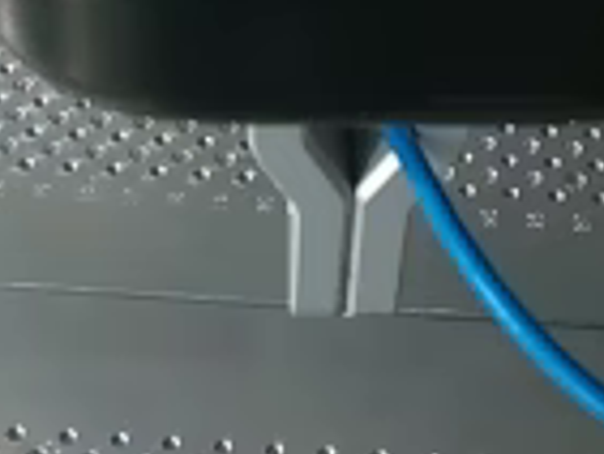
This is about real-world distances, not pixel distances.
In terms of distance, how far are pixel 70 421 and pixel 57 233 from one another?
0.096 m

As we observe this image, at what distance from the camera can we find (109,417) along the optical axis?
1.646ft

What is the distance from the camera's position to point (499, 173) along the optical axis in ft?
1.955

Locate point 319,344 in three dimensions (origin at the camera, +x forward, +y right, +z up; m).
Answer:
(0.530, 0.007, -0.048)

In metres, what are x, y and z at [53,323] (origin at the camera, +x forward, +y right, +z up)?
(0.529, -0.102, -0.040)

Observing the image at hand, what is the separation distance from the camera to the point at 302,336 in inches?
20.93

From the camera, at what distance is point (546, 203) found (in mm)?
586

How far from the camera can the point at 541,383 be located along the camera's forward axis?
1.719 ft

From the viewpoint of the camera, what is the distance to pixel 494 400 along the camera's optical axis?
0.518 meters

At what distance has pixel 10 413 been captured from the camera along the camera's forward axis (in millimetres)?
501

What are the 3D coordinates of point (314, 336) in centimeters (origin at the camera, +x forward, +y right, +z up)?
(53.2, 0.5, -4.5)

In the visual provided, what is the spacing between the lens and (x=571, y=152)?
23.88 inches

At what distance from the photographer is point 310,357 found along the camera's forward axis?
52.6cm
